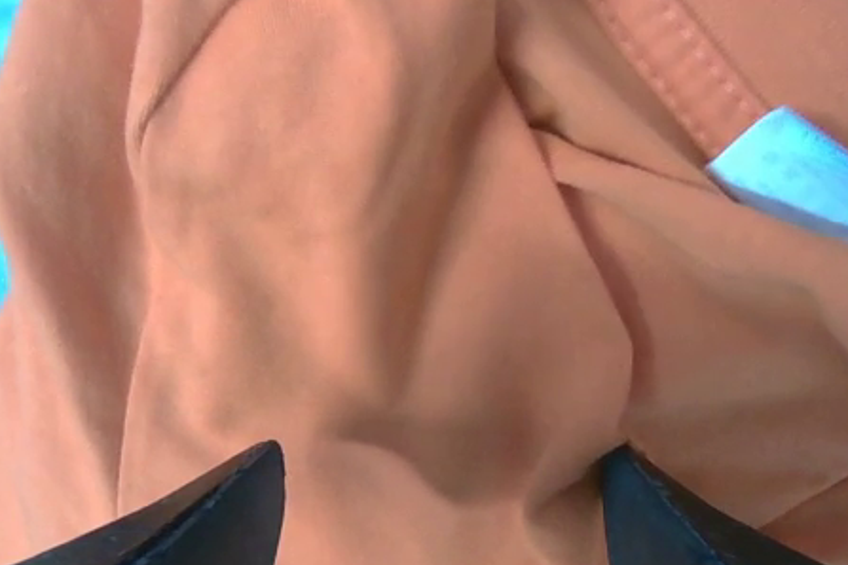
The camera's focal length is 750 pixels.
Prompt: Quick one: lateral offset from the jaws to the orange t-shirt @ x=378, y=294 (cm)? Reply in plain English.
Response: The arm's lateral step to align the jaws with the orange t-shirt @ x=378, y=294 is 1.1 cm to the left.

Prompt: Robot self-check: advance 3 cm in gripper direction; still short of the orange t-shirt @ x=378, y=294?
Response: no

